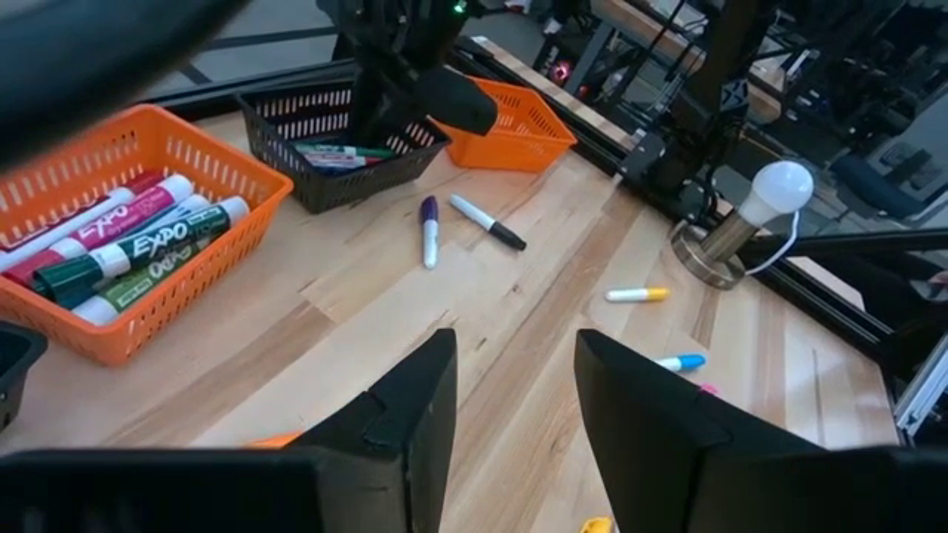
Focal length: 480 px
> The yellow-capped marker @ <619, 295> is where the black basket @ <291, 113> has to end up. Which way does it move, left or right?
right
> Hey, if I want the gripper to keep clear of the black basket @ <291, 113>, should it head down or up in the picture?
down
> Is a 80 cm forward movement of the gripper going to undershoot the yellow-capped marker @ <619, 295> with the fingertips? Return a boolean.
false
